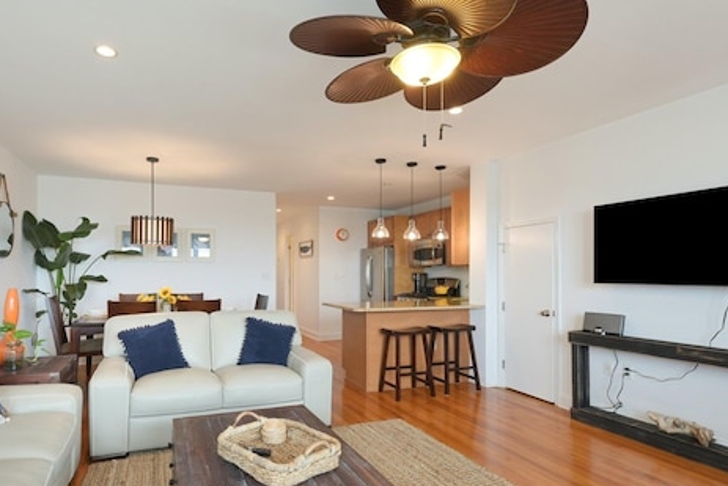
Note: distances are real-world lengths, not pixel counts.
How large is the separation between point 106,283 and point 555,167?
225 inches

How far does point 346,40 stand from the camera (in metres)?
1.65

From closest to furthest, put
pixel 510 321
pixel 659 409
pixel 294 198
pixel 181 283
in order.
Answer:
pixel 659 409 < pixel 510 321 < pixel 181 283 < pixel 294 198

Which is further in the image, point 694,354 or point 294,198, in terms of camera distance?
point 294,198

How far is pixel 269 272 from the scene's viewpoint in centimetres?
656

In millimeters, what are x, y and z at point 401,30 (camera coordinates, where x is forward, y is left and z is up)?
(1594, -127, 767)

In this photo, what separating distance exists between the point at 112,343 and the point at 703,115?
4.71 meters

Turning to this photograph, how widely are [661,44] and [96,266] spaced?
20.4 feet

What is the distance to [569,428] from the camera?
3592 mm

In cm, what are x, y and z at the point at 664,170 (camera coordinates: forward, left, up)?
(354, -227, 54)

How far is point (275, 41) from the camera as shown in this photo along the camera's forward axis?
2.34 metres

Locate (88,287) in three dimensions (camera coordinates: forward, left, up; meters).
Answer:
(5.45, 3.82, -0.61)

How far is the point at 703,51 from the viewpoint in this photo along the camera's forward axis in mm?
2722

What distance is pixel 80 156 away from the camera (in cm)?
434

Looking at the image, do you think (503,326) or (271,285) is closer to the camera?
(503,326)

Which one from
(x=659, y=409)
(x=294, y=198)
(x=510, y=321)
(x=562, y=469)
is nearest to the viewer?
(x=562, y=469)

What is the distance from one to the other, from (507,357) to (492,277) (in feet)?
2.96

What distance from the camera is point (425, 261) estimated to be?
6.96 metres

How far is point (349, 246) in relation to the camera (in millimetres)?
8193

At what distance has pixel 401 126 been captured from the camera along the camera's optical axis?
12.3 ft

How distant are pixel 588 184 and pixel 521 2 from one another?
2.98 meters

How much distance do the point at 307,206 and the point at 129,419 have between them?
5.75 meters

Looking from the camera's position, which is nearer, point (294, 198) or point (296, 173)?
point (296, 173)
